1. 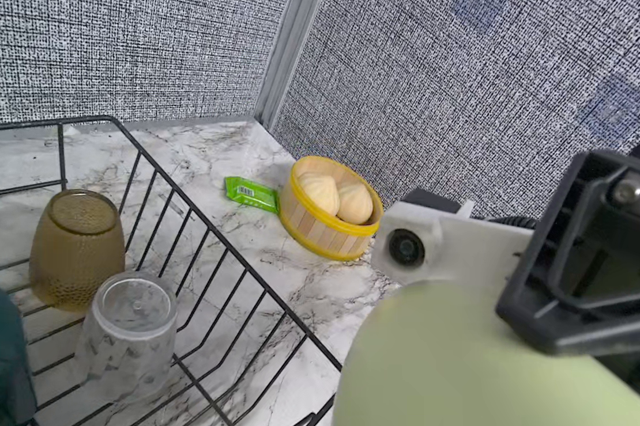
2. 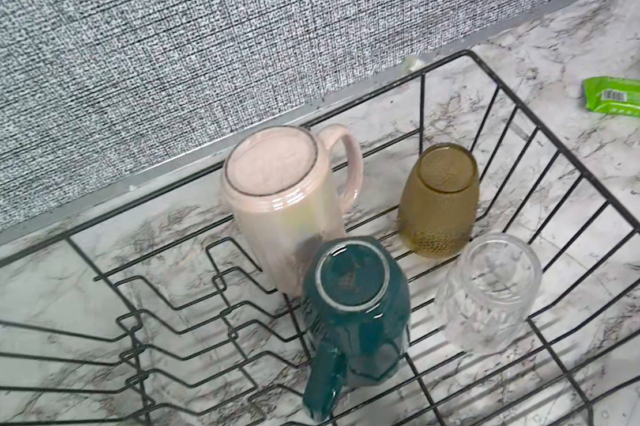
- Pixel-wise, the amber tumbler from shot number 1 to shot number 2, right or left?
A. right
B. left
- A.
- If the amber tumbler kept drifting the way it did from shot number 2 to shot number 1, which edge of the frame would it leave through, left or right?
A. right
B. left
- B.
